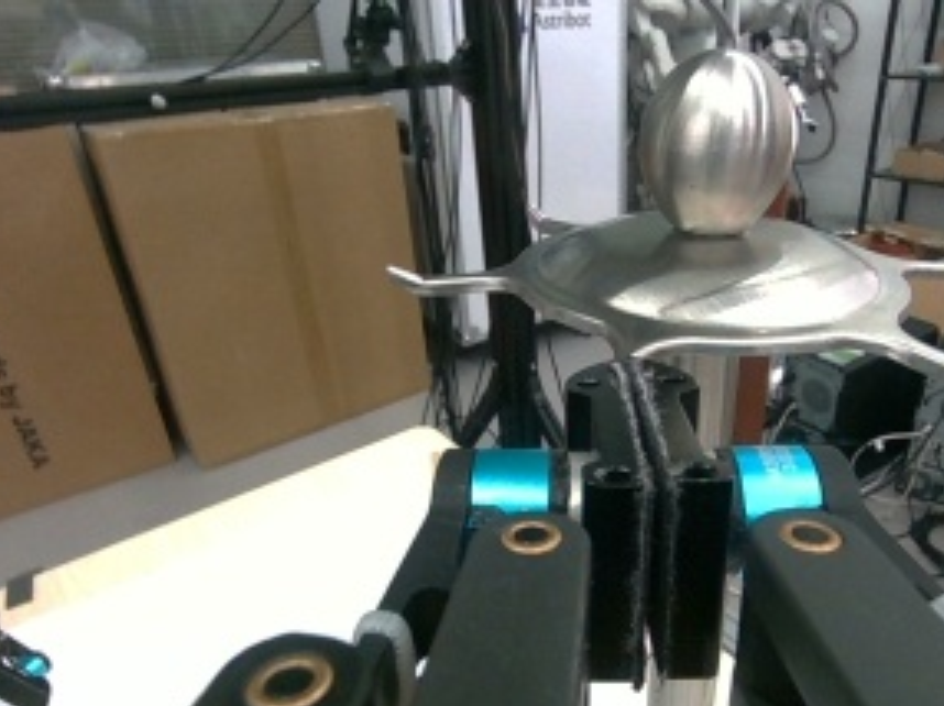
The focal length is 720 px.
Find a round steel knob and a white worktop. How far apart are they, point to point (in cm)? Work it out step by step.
Round steel knob: at (717, 140), depth ≈ 13.8 cm
White worktop: at (232, 572), depth ≈ 65.7 cm
Difference in the image plane ≈ 38.9 cm
Depth difference = 65.7 − 13.8 = 51.9 cm
Straight-line distance = √(difference in the image plane² + depth difference²) = √(38.9² + 51.9²) = 64.9 cm
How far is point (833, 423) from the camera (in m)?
1.644
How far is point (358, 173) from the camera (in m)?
1.992
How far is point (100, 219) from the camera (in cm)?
175.6
